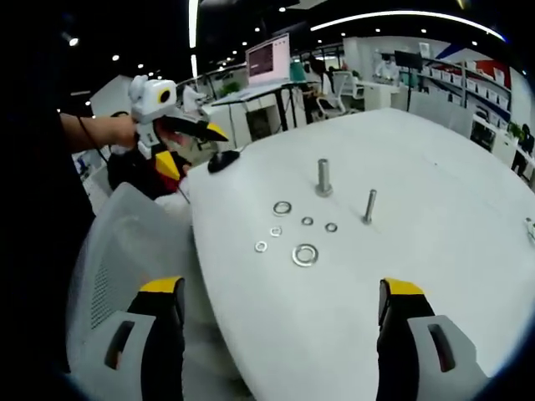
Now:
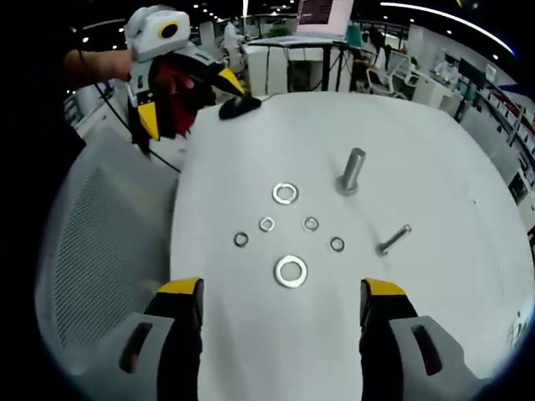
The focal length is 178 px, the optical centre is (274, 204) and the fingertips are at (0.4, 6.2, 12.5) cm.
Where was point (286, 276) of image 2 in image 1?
[303, 259]
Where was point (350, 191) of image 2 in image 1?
[328, 192]
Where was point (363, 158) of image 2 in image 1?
[327, 163]
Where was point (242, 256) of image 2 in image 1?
[264, 257]
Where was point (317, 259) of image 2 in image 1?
[320, 241]
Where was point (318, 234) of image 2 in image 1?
[315, 225]
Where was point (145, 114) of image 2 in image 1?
[165, 159]
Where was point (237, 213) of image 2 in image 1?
[250, 232]
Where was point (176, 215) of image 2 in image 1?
[199, 248]
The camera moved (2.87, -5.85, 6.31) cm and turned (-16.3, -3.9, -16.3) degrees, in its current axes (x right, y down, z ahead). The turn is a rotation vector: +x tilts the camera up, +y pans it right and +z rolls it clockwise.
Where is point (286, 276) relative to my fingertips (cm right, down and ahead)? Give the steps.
In image 1: (303, 259)
Lens distortion: small
Corrected for the turn = (303, 259) rotated by (16.3, 3.9, 16.3) degrees = (305, 215)
Shift in y = 215 - 276 = -61 px
Pixels from centre = 215 - 204 = 11 px
Depth = (focal length · move down - pixels from centre · move ahead) / shift = (178 · (-5.85) - 11 · 6.31) / (-61) = (-1041.3 - 69.41) / (-61) = -1110.71 / (-61) = 18.2 cm
Right of the camera ≈ 1.4 cm
Down from the camera ≈ 7.8 cm
From the fingertips = (right, down, depth) - fingertips = (1.4, 7.8, 18.2) - (0.4, 6.2, 12.5) = (1.0, 1.6, 5.7) cm
Between the fingers? no
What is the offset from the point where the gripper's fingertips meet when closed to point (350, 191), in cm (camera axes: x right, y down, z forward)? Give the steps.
In image 1: (328, 192)
Lens distortion: small
Corrected for the turn = (328, 192) rotated by (16.3, 3.9, 16.3) degrees = (353, 158)
Shift in y = 158 - 191 = -33 px
Pixels from centre = 158 - 204 = -46 px
Depth = (focal length · move down - pixels from centre · move ahead) / shift = (178 · (-5.85) - (-46) · 6.31) / (-33) = (-1041.3 - (-290.26)) / (-33) = -751.04 / (-33) = 22.8 cm
Right of the camera ≈ 10.5 cm
Down from the camera ≈ -1.8 cm
From the fingertips = (right, down, depth) - fingertips = (10.5, -1.8, 22.8) - (0.4, 6.2, 12.5) = (10.1, -8.0, 10.3) cm
Between the fingers? no
